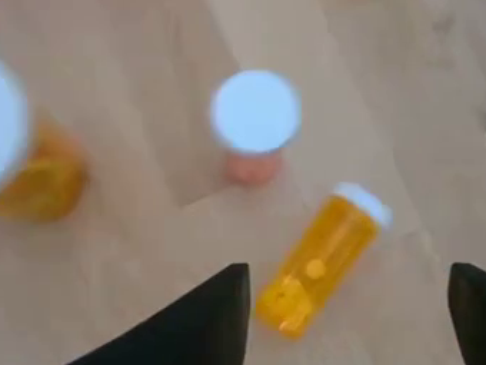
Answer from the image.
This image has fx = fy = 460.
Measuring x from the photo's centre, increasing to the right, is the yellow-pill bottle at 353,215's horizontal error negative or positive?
positive
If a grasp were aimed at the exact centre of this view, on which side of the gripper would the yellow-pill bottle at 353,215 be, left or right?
right
